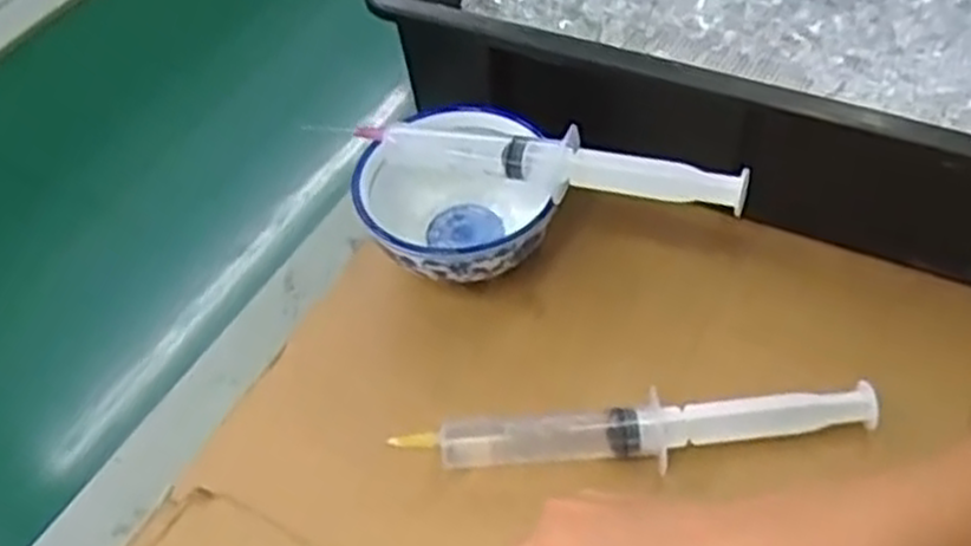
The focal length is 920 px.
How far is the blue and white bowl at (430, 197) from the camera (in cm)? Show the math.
Edges: (352, 198), (554, 200)
True span ≈ 10.2 cm
Span in pixels = √((554 - 352)² + (200 - 198)²) = 202 px
Distance = focal length × true span / span in pixels = 920 × 10.2 / 202 = 46.5 cm
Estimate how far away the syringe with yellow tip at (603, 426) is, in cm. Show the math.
Edges: (444, 466), (878, 398)
True span ≈ 18.7 cm
Span in pixels = √((878 - 444)² + (466 - 398)²) = 439 px
Distance = focal length × true span / span in pixels = 920 × 18.7 / 439 = 39.2 cm
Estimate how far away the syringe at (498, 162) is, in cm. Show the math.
Edges: (303, 128), (747, 182)
True span ≈ 21.2 cm
Span in pixels = √((747 - 303)² + (182 - 128)²) = 447 px
Distance = focal length × true span / span in pixels = 920 × 21.2 / 447 = 43.6 cm
